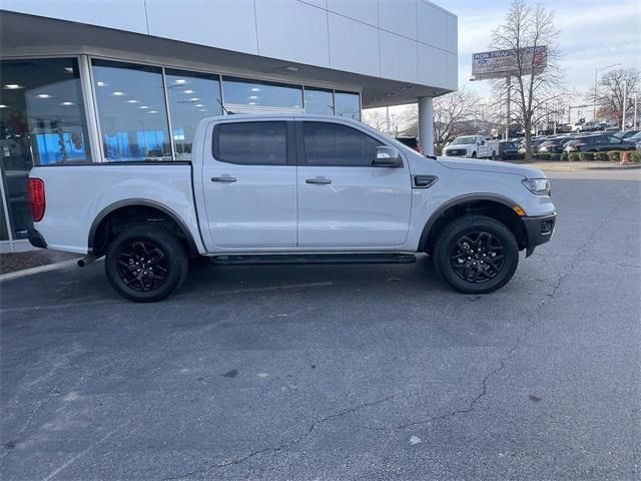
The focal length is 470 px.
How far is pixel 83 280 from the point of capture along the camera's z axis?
6.62 meters

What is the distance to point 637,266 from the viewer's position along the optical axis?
6168 mm

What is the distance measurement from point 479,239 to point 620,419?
260 centimetres

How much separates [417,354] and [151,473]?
7.17 ft

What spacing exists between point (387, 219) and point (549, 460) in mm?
3026

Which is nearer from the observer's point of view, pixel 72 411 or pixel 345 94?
pixel 72 411

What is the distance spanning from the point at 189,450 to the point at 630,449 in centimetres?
250

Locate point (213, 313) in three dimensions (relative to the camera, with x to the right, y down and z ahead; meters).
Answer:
(-1.15, 0.78, 5.04)

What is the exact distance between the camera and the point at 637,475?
2.42 meters

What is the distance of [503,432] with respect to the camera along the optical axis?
281 centimetres

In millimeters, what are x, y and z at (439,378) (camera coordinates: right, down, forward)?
(878, 1019, 3465)

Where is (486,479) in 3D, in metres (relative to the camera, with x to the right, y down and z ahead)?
(0.86, 1.24, 2.42)

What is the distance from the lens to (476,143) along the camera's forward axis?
32.2 metres

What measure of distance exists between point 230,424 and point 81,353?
194 centimetres

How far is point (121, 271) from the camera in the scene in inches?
212

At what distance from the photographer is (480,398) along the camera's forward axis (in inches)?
125

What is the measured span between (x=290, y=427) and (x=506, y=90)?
37.3m

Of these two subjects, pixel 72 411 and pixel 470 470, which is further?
pixel 72 411

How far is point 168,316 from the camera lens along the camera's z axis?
5008 mm

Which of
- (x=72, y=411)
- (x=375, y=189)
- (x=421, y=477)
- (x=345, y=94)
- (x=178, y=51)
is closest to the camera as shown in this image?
(x=421, y=477)

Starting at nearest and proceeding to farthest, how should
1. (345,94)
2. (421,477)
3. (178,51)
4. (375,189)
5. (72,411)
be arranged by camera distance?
1. (421,477)
2. (72,411)
3. (375,189)
4. (178,51)
5. (345,94)

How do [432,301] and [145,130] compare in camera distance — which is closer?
[432,301]

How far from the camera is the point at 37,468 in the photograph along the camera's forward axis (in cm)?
264
